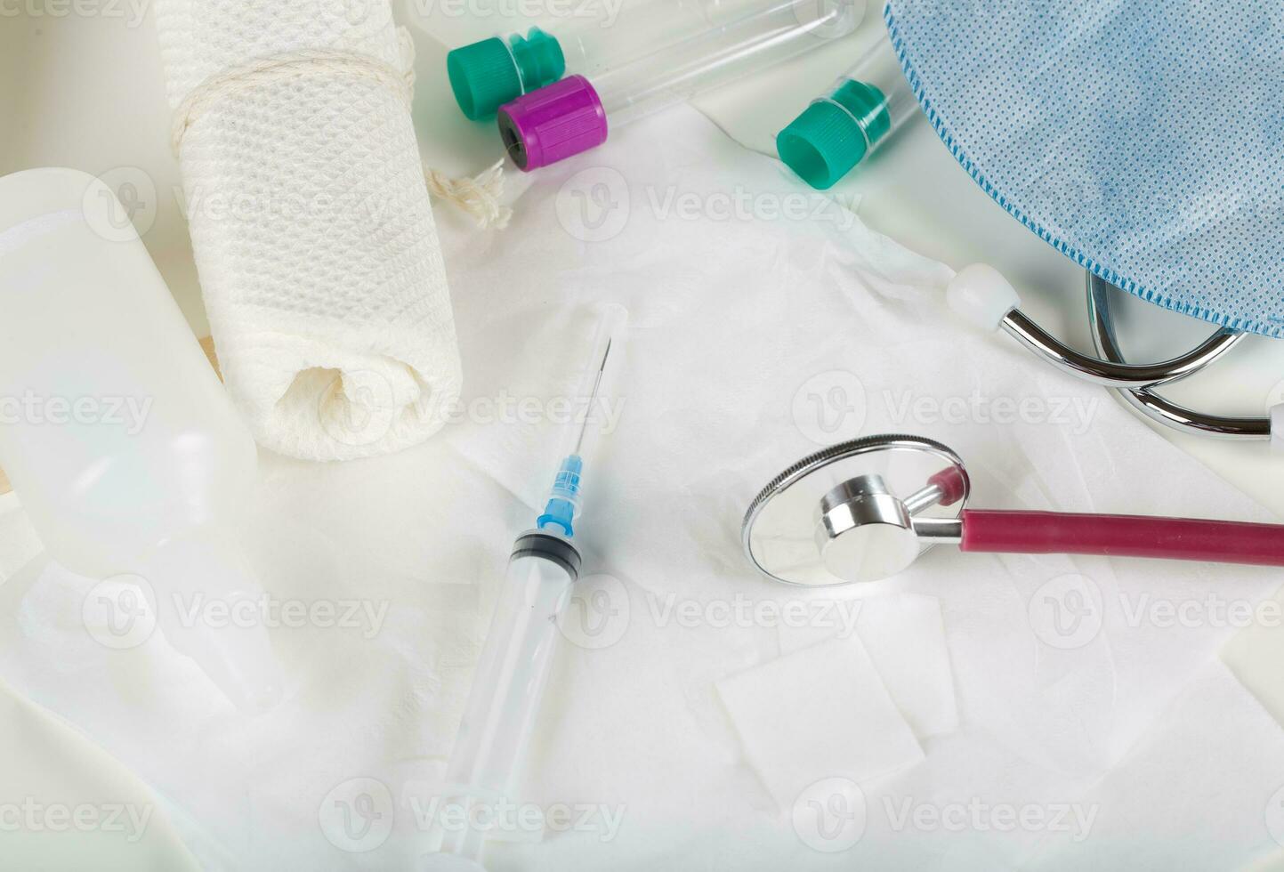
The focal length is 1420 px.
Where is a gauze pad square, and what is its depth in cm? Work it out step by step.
Location: (818, 719)
Edges: (723, 701), (913, 735)
Size in the image = sqrt((913 - 723)^2 + (735 - 701)^2) = 193 px
True size ≈ 3.6 cm
Depth = focal length * true size / size in the image = 1420 * 3.6 / 193 = 26.5 cm
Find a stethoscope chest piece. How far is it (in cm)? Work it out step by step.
Location: (857, 510)
Edges: (746, 549), (965, 474)
Size in the image = sqrt((965 - 746)^2 + (549 - 474)^2) = 231 px
True size ≈ 4.2 cm
Depth = focal length * true size / size in the image = 1420 * 4.2 / 231 = 25.8 cm
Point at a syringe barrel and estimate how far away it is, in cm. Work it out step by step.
Location: (506, 691)
Edges: (455, 853), (553, 537)
Size in the image = sqrt((553 - 455)^2 + (853 - 537)^2) = 331 px
True size ≈ 6.1 cm
Depth = focal length * true size / size in the image = 1420 * 6.1 / 331 = 26.2 cm
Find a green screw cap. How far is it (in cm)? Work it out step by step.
Location: (502, 71)
Edges: (451, 89), (560, 49)
Size in the image = sqrt((560 - 451)^2 + (89 - 49)^2) = 116 px
True size ≈ 2.7 cm
Depth = focal length * true size / size in the image = 1420 * 2.7 / 116 = 33.1 cm
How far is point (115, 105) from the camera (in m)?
0.32
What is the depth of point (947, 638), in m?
0.27
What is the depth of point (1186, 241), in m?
0.30
